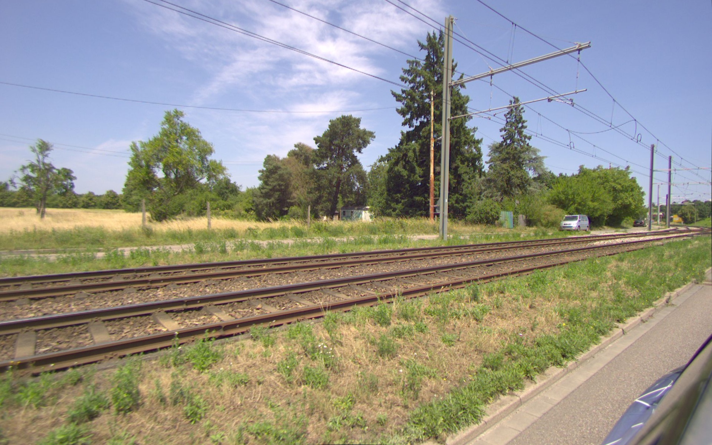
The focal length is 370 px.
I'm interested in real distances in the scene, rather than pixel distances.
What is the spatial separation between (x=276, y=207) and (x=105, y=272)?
51.3 m

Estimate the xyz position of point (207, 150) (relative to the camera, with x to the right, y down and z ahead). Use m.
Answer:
(-14.65, -6.71, 37.59)

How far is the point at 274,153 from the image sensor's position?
59.1m

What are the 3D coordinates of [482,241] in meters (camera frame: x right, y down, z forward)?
(6.74, 1.17, 18.93)

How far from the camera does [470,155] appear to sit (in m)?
42.2

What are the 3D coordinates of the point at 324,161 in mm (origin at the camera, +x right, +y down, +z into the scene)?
(-3613, -7322, 49050)

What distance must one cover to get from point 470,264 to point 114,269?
9.04 meters

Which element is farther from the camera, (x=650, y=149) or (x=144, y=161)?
(x=650, y=149)

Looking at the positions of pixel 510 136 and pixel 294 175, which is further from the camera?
pixel 294 175

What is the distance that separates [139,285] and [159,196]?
3049cm

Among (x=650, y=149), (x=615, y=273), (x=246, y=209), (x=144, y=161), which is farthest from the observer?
(x=246, y=209)

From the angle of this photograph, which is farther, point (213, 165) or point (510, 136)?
point (510, 136)

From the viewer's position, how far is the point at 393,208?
43047 millimetres

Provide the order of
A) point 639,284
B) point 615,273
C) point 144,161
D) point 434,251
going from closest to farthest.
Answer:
point 639,284, point 615,273, point 434,251, point 144,161

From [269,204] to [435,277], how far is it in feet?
169

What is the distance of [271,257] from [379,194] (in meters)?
36.9

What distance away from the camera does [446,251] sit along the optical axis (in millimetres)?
14876

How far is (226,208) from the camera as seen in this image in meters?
77.9

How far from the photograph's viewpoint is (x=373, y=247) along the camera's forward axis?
47.0 ft

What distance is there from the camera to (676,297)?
7140mm

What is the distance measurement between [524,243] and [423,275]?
1300 centimetres

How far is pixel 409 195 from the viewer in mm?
42808

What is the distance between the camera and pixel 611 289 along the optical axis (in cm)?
670
